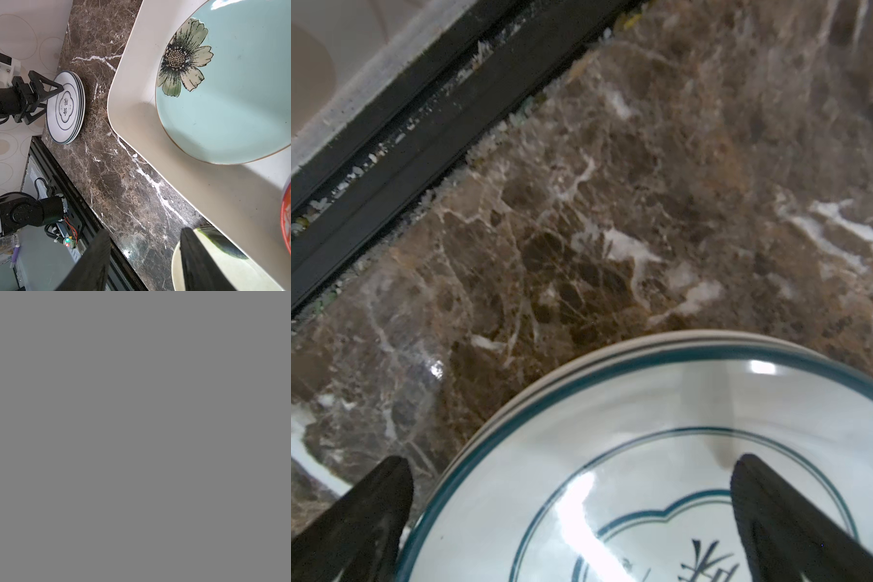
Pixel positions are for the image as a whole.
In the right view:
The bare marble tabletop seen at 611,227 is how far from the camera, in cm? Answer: 10.8 cm
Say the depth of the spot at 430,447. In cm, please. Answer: 11.4 cm
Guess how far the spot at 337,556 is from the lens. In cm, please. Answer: 6.5 cm
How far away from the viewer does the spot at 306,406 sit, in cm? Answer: 10.8 cm
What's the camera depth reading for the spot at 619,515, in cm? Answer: 9.8 cm
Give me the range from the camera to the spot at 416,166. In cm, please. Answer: 10.8 cm
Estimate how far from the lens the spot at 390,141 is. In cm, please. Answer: 10.9 cm
